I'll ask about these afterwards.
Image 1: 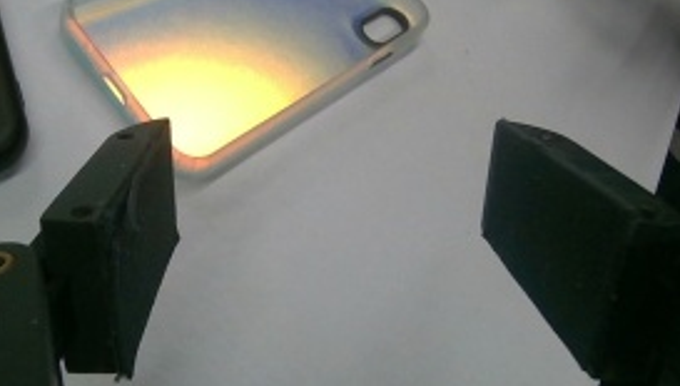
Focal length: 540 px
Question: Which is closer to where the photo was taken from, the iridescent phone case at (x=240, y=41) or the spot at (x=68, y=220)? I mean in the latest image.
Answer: The spot at (x=68, y=220)

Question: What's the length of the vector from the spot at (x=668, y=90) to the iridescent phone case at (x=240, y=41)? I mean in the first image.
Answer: 26.5 centimeters

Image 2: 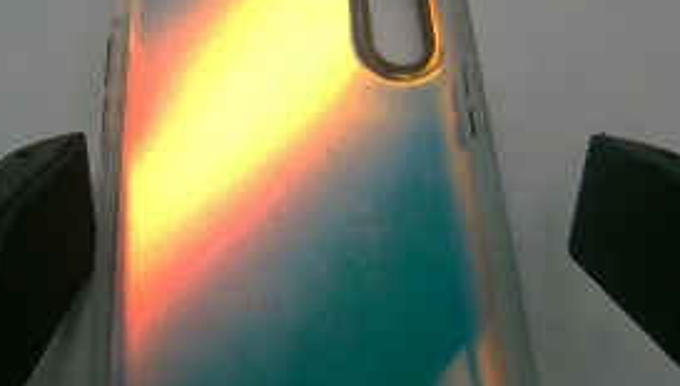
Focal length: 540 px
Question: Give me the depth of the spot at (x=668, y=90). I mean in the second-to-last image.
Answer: 33.4 centimeters

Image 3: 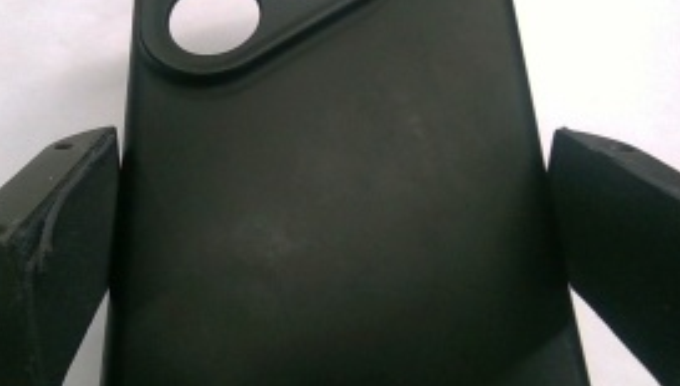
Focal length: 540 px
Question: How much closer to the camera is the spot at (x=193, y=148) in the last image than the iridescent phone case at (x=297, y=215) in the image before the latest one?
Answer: 2.3 centimeters

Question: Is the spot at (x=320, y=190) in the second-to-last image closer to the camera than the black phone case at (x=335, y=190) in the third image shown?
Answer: No

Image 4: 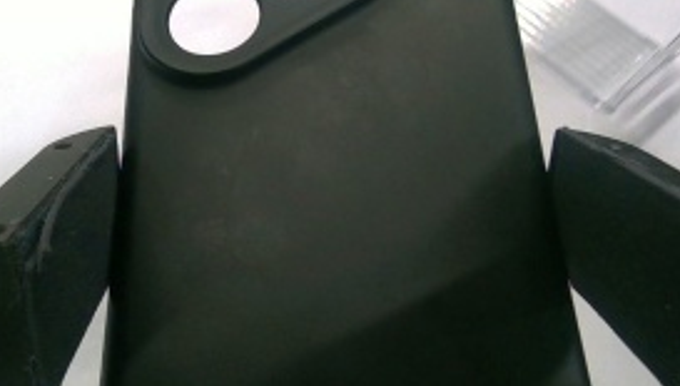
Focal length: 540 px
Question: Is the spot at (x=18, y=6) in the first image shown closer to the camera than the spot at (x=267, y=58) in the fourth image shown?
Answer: No

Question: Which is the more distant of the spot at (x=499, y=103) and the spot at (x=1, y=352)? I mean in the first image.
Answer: The spot at (x=499, y=103)

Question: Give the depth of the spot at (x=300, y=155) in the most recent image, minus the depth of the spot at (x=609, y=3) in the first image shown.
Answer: -26.9 centimeters

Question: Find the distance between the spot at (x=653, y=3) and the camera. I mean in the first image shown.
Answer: 38.0 centimeters

